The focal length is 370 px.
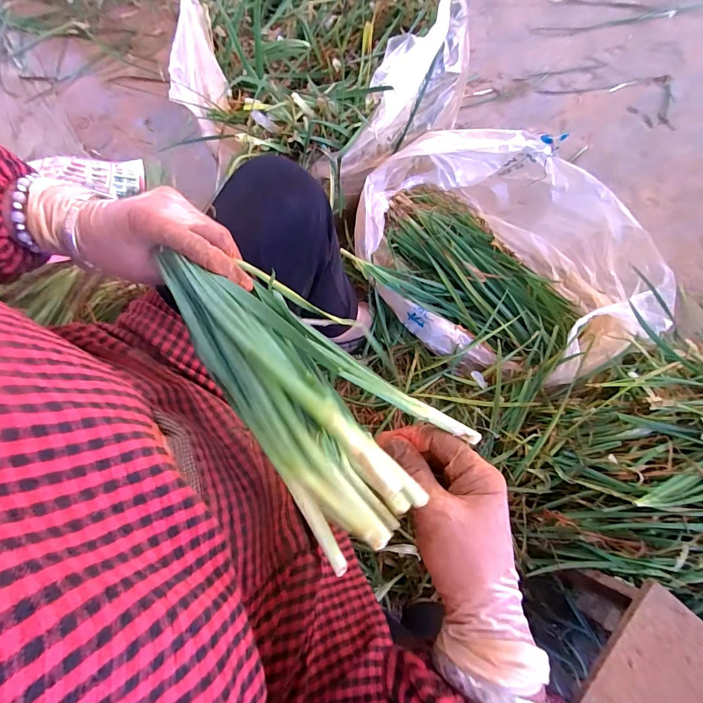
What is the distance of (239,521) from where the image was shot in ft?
0.88

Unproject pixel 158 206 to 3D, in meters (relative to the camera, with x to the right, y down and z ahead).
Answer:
(-0.151, -0.114, 0.287)

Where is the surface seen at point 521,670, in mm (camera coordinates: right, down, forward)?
(87, 164, 188)

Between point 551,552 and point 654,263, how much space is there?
0.56m

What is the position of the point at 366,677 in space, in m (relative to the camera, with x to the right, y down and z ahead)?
(0.013, 0.281, 0.315)

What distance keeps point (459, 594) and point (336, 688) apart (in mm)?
193

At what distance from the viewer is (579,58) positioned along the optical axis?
1090 mm

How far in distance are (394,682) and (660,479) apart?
20.70 inches

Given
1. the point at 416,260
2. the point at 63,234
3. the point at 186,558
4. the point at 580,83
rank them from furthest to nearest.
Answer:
the point at 580,83
the point at 416,260
the point at 63,234
the point at 186,558

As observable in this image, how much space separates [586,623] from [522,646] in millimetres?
658

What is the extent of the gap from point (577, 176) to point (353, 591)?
0.79m

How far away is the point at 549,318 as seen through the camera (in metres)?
0.78

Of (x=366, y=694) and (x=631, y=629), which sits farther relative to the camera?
(x=631, y=629)

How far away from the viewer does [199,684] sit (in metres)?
0.15

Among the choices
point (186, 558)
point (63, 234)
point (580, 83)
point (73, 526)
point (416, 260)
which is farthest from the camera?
point (580, 83)

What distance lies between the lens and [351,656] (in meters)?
0.33

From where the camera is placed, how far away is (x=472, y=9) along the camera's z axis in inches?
45.38

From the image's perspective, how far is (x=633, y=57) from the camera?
1110mm

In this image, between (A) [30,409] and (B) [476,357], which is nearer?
(A) [30,409]

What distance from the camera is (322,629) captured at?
1.139 feet

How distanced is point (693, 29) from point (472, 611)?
173.1 cm

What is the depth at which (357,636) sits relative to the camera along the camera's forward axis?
350mm

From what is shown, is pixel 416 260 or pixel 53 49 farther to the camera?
pixel 53 49
